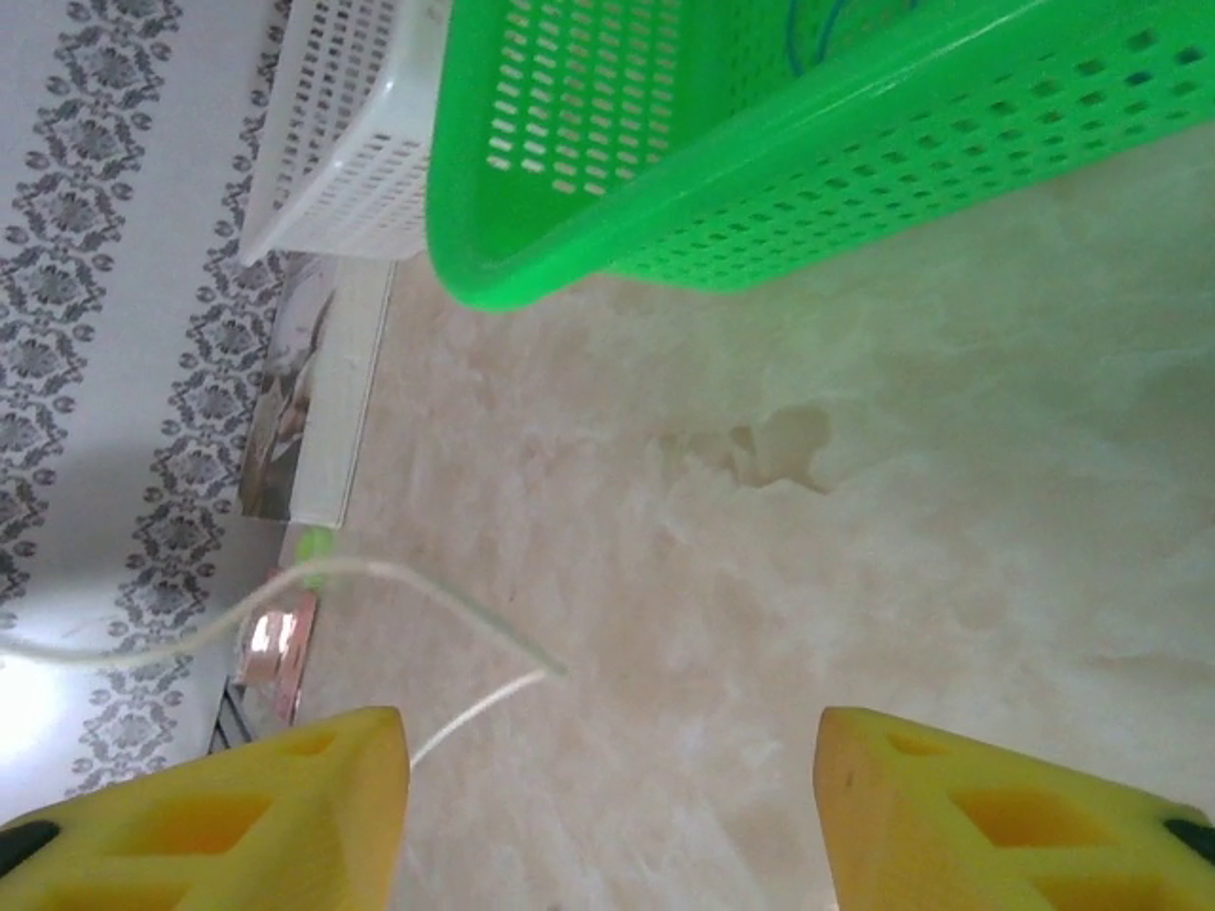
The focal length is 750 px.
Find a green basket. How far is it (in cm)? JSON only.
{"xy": [790, 93], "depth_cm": 12.5}
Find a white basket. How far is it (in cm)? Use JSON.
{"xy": [338, 175], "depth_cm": 34.4}
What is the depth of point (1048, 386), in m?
0.175
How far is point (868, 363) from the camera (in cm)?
21.6
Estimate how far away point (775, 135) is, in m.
0.126
